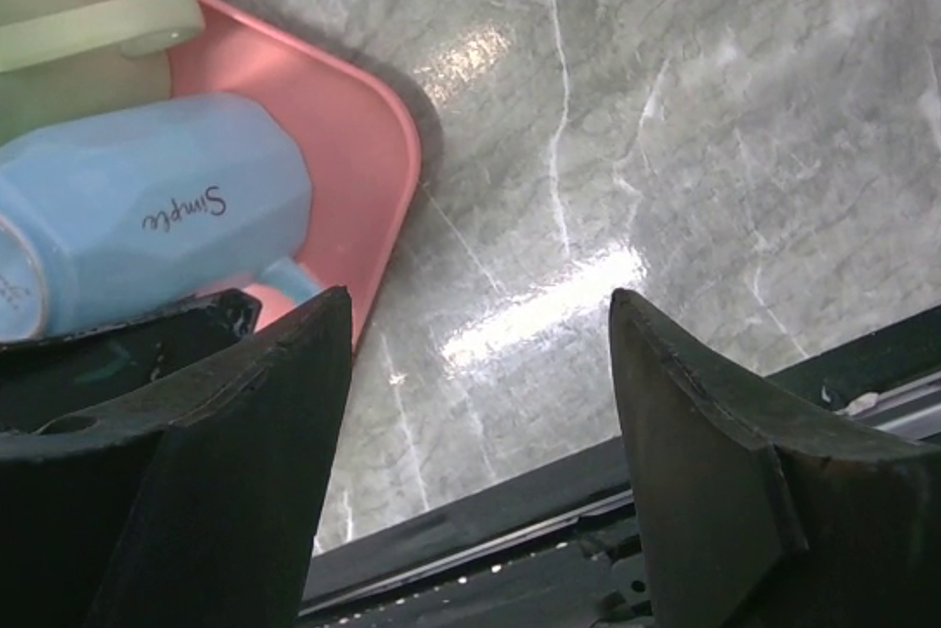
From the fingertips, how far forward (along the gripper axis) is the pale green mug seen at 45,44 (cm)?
Approximately 10.5 centimeters.
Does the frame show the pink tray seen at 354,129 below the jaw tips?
No.
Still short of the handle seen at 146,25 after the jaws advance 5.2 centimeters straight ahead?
Yes.
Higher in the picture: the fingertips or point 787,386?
The fingertips are higher in the picture.
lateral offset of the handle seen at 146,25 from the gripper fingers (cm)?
12.1 centimeters left, roughly.
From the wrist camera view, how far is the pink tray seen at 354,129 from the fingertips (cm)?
My estimate: 14.7 centimeters.
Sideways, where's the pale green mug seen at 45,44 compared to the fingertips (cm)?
That's 14.7 centimeters left.
